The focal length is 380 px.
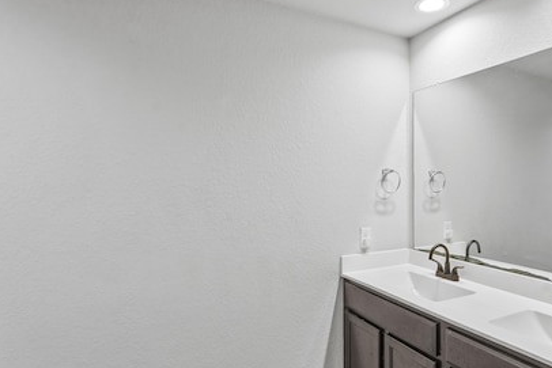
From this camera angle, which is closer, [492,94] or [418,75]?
[492,94]

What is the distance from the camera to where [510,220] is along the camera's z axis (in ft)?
6.29

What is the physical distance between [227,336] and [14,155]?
1.28m

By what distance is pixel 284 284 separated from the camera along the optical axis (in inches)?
87.2

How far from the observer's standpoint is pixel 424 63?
2.43m

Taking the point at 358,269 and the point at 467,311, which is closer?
the point at 467,311

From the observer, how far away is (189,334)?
79.4 inches

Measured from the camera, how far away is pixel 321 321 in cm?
231

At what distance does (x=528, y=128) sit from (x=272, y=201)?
143 centimetres

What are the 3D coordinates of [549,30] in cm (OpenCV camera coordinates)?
(130, -73, 164)

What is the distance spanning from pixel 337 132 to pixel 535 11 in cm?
121

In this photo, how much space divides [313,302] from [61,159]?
148cm

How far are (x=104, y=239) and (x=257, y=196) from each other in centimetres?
75

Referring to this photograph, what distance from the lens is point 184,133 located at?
202 centimetres

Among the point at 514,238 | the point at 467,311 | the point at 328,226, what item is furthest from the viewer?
the point at 328,226

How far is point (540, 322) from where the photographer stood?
1.53 meters

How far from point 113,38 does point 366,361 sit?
2107mm

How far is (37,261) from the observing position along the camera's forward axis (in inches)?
70.4

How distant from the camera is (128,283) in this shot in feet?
6.30

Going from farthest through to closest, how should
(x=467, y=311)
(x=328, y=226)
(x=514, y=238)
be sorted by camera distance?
(x=328, y=226), (x=514, y=238), (x=467, y=311)

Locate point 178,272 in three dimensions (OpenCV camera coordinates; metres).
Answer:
(-0.47, 0.44, 2.00)

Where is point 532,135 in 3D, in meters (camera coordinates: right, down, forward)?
(1.34, -0.26, 1.82)

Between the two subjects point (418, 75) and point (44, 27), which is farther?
point (418, 75)
